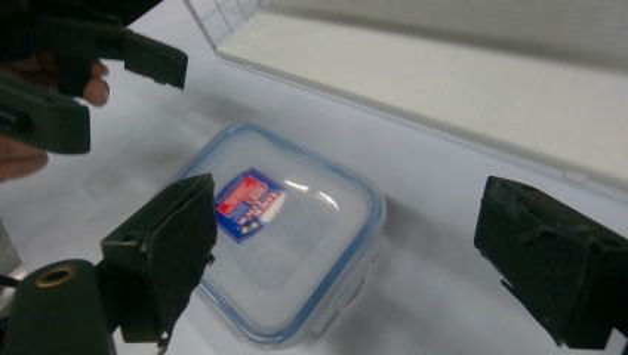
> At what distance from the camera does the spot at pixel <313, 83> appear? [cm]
roughly 27.8 centimeters
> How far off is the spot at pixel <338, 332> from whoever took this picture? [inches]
roughly 6.7 inches
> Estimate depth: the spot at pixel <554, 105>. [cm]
roughly 19.7 centimeters
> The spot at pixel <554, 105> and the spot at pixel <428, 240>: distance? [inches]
roughly 4.6 inches
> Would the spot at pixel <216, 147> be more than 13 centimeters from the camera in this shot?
yes
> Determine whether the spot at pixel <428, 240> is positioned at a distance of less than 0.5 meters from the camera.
yes
